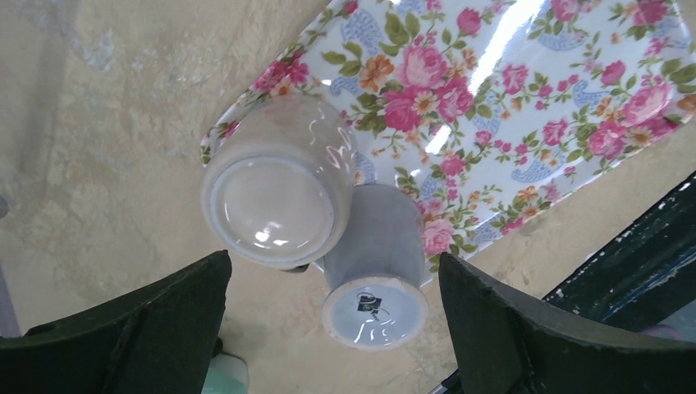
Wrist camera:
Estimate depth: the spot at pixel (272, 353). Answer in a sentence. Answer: The z-distance from the camera to the spot at pixel (272, 353) is 38 cm.
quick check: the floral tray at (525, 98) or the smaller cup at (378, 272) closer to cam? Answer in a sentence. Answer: Between the smaller cup at (378, 272) and the floral tray at (525, 98), the nearer to the camera turns out to be the smaller cup.
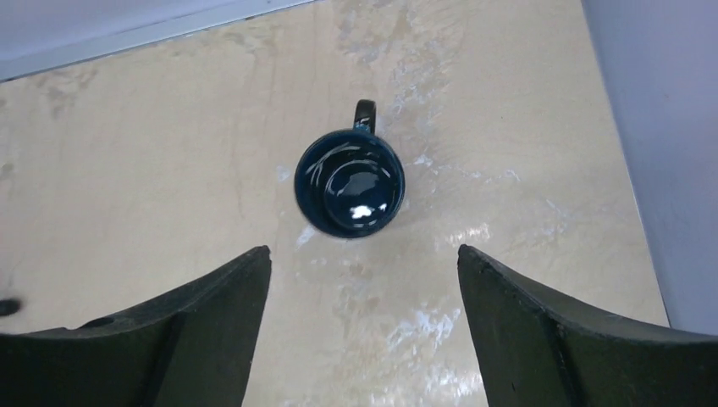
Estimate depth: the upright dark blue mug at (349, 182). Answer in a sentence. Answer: The z-distance from the camera to the upright dark blue mug at (349, 182) is 37 cm.
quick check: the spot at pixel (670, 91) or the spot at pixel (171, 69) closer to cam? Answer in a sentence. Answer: Between the spot at pixel (171, 69) and the spot at pixel (670, 91), the nearer to the camera turns out to be the spot at pixel (670, 91).
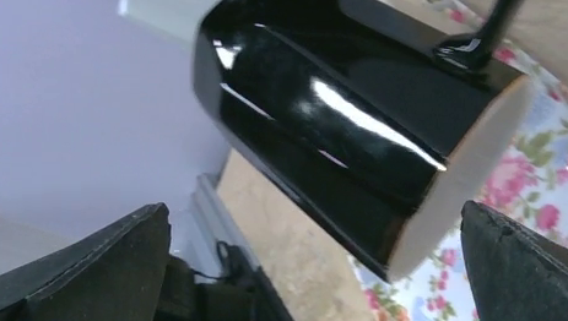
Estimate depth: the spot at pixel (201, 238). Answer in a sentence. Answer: The z-distance from the camera to the spot at pixel (201, 238) is 77 cm.
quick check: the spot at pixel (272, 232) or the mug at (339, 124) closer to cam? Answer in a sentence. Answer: Between the mug at (339, 124) and the spot at pixel (272, 232), the nearer to the camera turns out to be the mug at (339, 124).
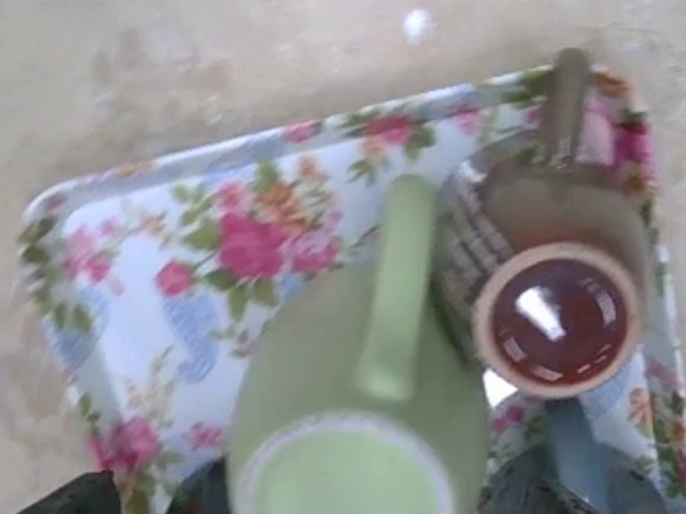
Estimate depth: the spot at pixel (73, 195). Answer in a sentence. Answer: The z-distance from the camera to the spot at pixel (73, 195) is 31 cm.
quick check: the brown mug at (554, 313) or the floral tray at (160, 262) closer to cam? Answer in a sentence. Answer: Between the floral tray at (160, 262) and the brown mug at (554, 313), the nearer to the camera turns out to be the brown mug.
